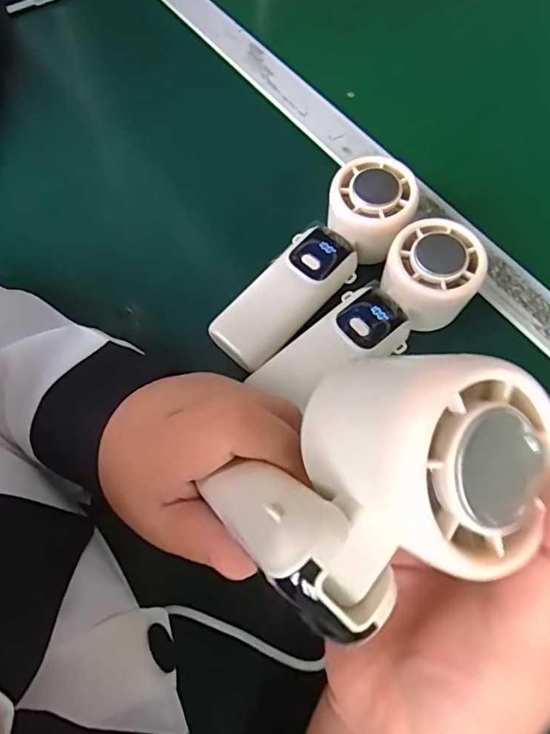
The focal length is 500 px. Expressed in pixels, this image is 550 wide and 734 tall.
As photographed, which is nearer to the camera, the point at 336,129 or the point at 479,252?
the point at 479,252

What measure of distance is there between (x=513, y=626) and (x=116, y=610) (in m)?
0.15

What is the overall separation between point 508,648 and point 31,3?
62.6 centimetres

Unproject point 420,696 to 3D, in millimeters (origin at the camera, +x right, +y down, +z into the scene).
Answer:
(42, 96, 162)

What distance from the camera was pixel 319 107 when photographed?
0.41 m

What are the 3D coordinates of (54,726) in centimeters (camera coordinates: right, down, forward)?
(-7.1, 11.4, 16.7)

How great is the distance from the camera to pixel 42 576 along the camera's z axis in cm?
20.3

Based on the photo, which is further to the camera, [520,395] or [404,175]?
[404,175]

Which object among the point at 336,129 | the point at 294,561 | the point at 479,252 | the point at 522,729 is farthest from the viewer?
the point at 336,129

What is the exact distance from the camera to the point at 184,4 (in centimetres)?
49.7

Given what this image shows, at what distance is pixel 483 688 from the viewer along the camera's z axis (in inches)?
5.90

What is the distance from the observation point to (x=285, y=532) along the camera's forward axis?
0.14 m

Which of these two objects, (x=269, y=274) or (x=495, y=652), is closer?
(x=495, y=652)

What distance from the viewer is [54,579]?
20.4 centimetres

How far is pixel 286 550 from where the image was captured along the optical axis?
0.14 metres

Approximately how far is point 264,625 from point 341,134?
36.1cm

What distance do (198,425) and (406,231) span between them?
201 mm

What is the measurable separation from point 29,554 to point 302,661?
126 mm

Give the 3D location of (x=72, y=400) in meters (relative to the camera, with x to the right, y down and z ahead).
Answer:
(-0.099, 0.016, 0.240)

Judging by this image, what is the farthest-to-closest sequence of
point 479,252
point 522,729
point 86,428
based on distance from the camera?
1. point 479,252
2. point 86,428
3. point 522,729

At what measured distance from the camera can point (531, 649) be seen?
144mm

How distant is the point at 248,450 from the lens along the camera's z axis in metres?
0.17

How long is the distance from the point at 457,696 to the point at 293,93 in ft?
1.42
